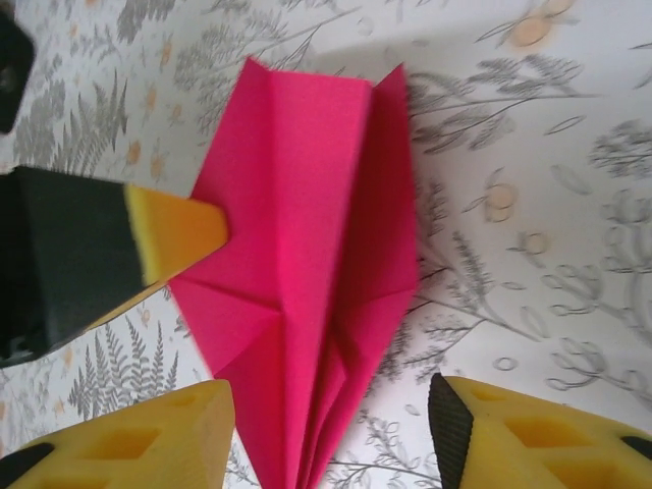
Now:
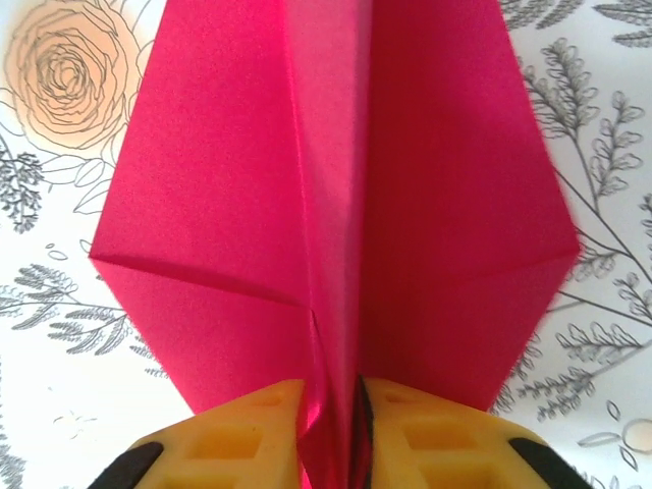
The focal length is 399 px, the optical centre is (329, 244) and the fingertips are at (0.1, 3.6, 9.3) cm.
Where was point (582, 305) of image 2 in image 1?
[431, 303]
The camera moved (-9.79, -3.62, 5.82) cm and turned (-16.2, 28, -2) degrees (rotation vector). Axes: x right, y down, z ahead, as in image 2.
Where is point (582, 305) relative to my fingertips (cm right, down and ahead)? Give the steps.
Match in image 1: (431, 303)
Lens distortion: small
With the camera's turn undone = (431, 303) rotated by (16.2, -28, 2) degrees = (231, 187)
Parallax in x = 231 - 582 = -351 px
Pixels from centre = 231 - 329 = -98 px
Depth = (focal length × move right - pixels from centre × move ahead) / parallax = (399 × (-9.79) - (-98) × 5.82) / (-351) = (-3906.21 - (-570.36)) / (-351) = -3335.85 / (-351) = 9.5 cm
Right of the camera = (x - centre x) × depth / focal length = (582 - 329) × 9.5 / 399 = 6.0 cm
Down from the camera = (y - centre y) × depth / focal length = (305 - 244) × 9.5 / 399 = 1.5 cm
From the fingertips = (right, down, depth) - fingertips = (6.0, 1.5, 9.5) - (0.1, 3.6, 9.3) = (5.9, -2.1, 0.2) cm
Would the fingertips close on that exact spot? no
